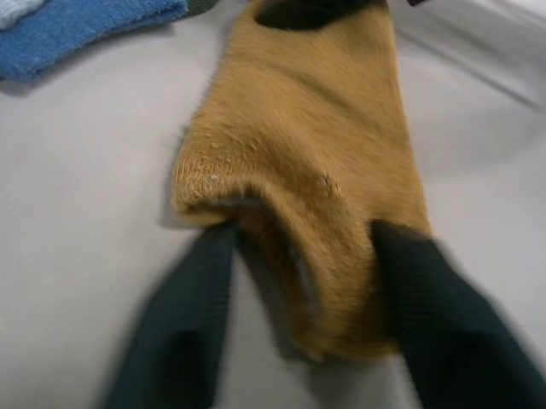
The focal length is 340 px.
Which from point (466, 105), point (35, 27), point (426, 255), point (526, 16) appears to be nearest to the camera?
point (426, 255)

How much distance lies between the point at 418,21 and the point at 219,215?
17.6 centimetres

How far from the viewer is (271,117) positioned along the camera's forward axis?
0.374 feet

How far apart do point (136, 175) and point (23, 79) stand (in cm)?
6.2

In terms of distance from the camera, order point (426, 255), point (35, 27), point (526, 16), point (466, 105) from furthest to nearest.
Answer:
point (526, 16) → point (466, 105) → point (35, 27) → point (426, 255)

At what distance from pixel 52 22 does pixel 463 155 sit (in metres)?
0.17

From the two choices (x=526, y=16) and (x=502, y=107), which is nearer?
(x=502, y=107)

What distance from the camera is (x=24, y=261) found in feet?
0.29

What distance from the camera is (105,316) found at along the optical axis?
8.3 cm

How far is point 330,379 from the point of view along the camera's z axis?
8.2 centimetres

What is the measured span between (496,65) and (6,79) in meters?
0.23

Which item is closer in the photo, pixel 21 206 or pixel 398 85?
pixel 21 206

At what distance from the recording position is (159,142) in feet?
0.37

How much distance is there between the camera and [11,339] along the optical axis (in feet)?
0.26

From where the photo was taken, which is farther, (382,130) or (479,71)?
(479,71)

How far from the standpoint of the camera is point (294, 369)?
82 millimetres

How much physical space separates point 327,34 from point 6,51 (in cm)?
12.8

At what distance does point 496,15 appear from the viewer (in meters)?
0.21

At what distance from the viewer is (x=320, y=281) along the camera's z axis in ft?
0.28

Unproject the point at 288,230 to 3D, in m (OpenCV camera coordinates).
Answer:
(0.004, 0.006, 0.093)

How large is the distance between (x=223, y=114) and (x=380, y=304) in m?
0.08

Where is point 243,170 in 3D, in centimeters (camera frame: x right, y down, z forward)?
(-1.0, -1.1, 10.2)

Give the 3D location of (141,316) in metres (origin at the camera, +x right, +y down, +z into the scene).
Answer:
(-0.030, 0.024, 0.075)
